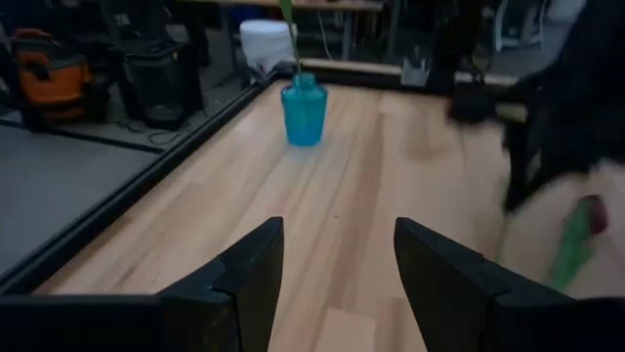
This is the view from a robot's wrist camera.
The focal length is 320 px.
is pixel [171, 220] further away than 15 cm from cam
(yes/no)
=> yes
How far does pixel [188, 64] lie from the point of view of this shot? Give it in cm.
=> approx. 231.2 cm
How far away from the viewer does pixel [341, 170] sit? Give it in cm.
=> approx. 43.6 cm
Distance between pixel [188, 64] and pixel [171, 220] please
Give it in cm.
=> approx. 228.3 cm
